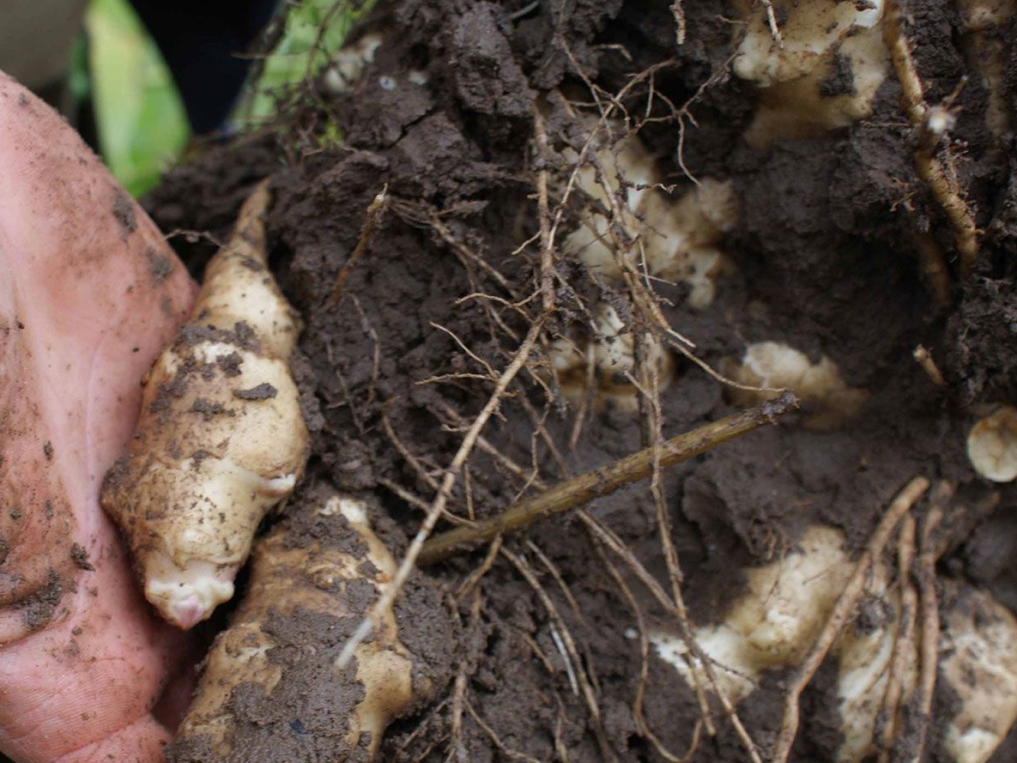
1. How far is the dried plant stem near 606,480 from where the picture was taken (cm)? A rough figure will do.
Approximately 25 centimeters.
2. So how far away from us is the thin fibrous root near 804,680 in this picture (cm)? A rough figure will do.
Approximately 26 centimeters.
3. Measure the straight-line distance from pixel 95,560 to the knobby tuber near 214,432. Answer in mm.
Approximately 36 millimeters.
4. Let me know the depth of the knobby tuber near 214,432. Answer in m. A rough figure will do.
Approximately 0.25 meters.
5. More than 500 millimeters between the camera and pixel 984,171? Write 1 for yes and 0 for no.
0
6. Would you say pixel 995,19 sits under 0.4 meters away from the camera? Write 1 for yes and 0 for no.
1
